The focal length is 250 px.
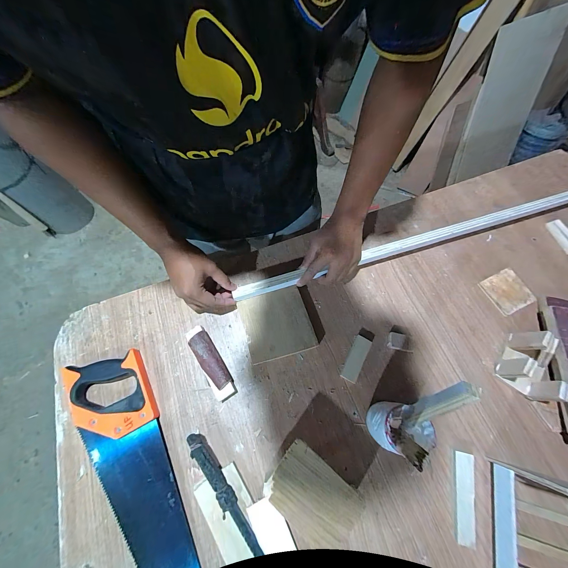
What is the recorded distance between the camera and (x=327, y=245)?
41.5 cm

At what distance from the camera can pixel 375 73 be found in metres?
0.336

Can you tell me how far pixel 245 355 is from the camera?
440mm

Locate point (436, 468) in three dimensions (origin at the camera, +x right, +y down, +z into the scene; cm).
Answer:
(23.1, 28.1, 37.5)

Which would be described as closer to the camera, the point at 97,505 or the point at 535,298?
the point at 97,505

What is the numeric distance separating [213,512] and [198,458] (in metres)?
0.075

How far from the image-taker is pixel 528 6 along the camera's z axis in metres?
0.910

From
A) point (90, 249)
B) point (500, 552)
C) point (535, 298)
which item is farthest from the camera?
point (90, 249)

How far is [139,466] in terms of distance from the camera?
0.372 m

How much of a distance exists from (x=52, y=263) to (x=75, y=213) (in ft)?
1.010

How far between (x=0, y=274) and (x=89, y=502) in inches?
63.97

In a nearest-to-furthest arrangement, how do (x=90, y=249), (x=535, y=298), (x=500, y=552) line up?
(x=500, y=552)
(x=535, y=298)
(x=90, y=249)

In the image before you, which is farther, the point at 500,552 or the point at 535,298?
the point at 535,298

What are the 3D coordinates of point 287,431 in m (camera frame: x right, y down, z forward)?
(0.005, 0.236, 0.396)

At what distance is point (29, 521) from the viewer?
3.026ft

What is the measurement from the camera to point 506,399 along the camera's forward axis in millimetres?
411

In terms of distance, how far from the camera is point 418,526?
352 millimetres

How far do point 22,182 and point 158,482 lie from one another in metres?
1.481

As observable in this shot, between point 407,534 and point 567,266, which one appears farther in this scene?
point 567,266

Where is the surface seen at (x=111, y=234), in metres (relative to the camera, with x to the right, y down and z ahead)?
(-0.986, -0.282, 1.414)

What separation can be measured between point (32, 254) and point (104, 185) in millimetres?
1548

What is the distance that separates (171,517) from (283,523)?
0.158 m

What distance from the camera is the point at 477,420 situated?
402 millimetres
